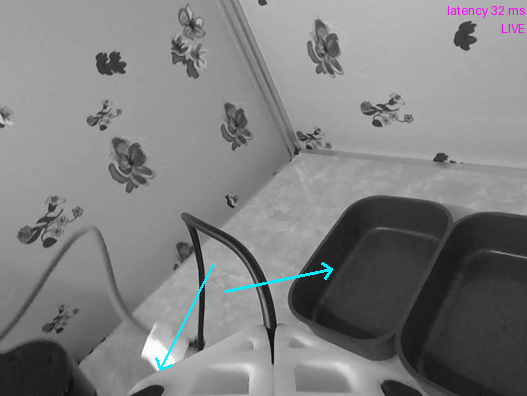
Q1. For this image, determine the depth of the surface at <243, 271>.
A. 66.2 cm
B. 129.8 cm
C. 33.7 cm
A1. A

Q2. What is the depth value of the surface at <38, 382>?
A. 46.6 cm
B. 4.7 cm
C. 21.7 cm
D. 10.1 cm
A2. C

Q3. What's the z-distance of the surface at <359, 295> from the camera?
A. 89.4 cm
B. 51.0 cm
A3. B

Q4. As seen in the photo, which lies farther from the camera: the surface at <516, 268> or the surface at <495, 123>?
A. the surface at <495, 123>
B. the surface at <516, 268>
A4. A

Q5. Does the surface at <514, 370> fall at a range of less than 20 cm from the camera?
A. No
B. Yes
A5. A

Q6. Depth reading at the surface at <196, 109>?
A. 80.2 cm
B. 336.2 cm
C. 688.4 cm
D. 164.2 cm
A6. A

